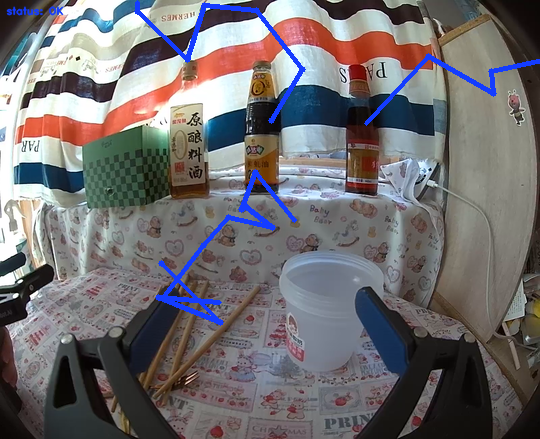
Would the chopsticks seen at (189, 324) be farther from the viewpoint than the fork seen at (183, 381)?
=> yes
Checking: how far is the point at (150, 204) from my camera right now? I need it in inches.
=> approximately 12 in
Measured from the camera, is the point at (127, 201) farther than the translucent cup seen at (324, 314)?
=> yes
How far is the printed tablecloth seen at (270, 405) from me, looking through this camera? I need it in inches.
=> approximately 5 in
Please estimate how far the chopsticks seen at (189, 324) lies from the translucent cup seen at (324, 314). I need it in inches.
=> approximately 7 in
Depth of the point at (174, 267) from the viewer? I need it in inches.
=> approximately 13 in
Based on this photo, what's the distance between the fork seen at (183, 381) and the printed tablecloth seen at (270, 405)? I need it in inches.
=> approximately 3 in
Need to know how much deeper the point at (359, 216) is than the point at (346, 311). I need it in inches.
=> approximately 7 in
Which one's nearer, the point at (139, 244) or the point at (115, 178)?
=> the point at (115, 178)
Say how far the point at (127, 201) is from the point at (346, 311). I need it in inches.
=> approximately 14 in
